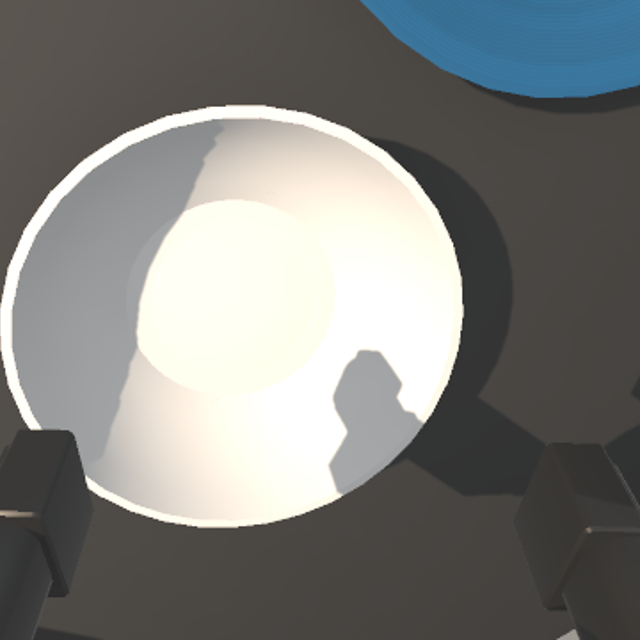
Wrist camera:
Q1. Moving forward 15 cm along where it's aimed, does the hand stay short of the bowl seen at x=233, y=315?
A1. no

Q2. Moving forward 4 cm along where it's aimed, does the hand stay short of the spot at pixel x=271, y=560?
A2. yes

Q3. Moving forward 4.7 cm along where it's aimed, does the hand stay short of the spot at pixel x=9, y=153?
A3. yes

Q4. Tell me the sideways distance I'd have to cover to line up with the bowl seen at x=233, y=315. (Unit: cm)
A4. 2.2 cm left

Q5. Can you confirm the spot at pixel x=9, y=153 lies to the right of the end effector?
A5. no

